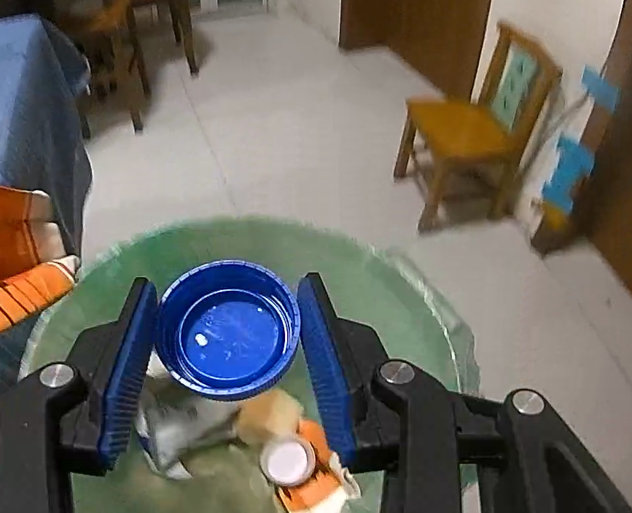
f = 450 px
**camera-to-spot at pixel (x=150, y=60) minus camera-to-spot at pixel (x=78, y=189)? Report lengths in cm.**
129.6 centimetres.

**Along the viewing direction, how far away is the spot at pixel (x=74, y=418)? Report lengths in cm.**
6.7 centimetres.

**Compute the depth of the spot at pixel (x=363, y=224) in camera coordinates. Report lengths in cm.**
123.4 centimetres.

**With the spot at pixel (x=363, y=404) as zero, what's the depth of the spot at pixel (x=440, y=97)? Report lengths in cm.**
161.1 centimetres.

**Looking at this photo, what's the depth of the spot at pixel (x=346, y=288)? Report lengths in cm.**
29.2 centimetres.

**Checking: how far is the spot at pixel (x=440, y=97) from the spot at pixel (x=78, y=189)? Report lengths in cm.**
153.5 centimetres.

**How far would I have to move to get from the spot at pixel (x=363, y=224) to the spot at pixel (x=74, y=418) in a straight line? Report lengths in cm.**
118.6 centimetres.

